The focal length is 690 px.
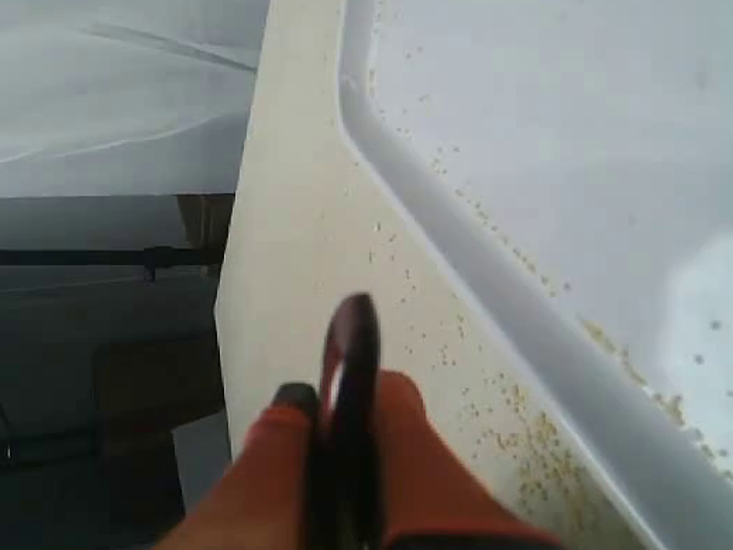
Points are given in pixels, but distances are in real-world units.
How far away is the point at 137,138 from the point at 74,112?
68 mm

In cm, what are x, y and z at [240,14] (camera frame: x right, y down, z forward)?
(-11.2, -23.1, 60.6)

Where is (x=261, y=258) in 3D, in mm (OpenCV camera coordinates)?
(-82, -13, 541)

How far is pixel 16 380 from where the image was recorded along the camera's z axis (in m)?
1.78

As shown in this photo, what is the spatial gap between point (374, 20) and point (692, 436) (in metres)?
0.20

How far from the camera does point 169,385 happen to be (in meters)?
1.70

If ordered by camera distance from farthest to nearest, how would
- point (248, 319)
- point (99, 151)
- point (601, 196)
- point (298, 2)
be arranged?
point (99, 151), point (248, 319), point (298, 2), point (601, 196)

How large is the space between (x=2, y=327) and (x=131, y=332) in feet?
0.94

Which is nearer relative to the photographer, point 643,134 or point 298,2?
point 643,134

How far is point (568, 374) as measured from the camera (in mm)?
170

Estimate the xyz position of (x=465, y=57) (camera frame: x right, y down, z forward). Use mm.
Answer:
(30, -66, 210)

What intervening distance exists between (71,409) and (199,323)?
0.57 meters

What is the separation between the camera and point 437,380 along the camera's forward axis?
0.25m

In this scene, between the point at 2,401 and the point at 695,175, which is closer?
the point at 695,175

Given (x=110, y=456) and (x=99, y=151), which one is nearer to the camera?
(x=99, y=151)

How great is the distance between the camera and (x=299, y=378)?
44.7 cm

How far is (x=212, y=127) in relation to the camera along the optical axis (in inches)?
28.17

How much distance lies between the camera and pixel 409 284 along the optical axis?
269mm

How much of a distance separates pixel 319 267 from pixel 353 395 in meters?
0.30

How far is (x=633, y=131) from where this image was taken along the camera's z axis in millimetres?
148

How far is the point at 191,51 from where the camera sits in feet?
2.07

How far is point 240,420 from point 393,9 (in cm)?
51.5

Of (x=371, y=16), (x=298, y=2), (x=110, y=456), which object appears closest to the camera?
(x=371, y=16)
